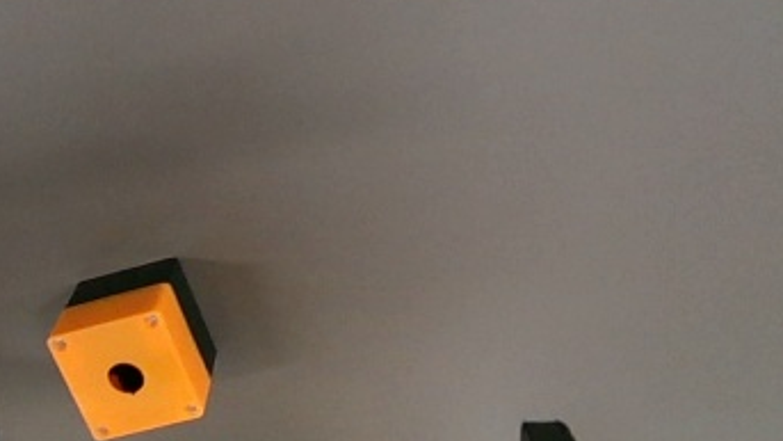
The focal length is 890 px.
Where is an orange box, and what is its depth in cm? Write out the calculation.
Position in the image: (128, 341)
Endpoints: (111, 274), (153, 428)
Apparent size = √((153 - 111)² + (428 - 274)²) = 160 px
Actual size ≈ 9.8 cm
Distance = focal length × actual size / apparent size = 890 × 9.8 / 160 = 54.5 cm
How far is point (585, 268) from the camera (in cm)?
55.7
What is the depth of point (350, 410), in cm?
60.2
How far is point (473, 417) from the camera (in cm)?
60.0
